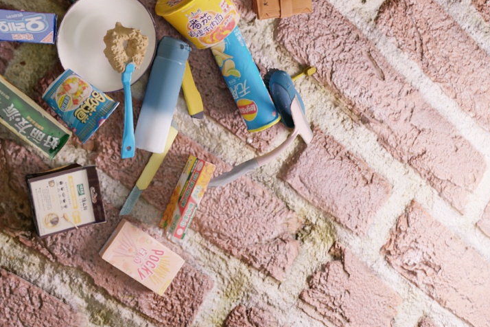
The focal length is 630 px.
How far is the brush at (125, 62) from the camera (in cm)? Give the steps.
Opposite edges: (138, 29), (121, 158)
True span parallel to the image plane ≈ 23.7 cm
Apparent span = √((138 - 121)² + (158 - 29)²) = 130 px
Distance = focal length × true span / apparent span = 630 × 23.7 / 130 = 114.9 cm
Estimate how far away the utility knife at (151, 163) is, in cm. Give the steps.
Opposite edges: (176, 124), (123, 215)
True span parallel to the image plane ≈ 20.5 cm
Apparent span = √((176 - 123)² + (215 - 124)²) = 105 px
Distance = focal length × true span / apparent span = 630 × 20.5 / 105 = 123.0 cm
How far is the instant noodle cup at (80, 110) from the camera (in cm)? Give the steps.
Opposite edges: (56, 78), (102, 124)
True span parallel to the image plane ≈ 11.3 cm
Apparent span = √((102 - 56)² + (124 - 78)²) = 65 px
Distance = focal length × true span / apparent span = 630 × 11.3 / 65 = 109.5 cm
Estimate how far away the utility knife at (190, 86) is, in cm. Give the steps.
Opposite edges: (186, 61), (202, 118)
True span parallel to the image plane ≈ 11.7 cm
Apparent span = √((202 - 186)² + (118 - 61)²) = 59 px
Distance = focal length × true span / apparent span = 630 × 11.7 / 59 = 124.9 cm
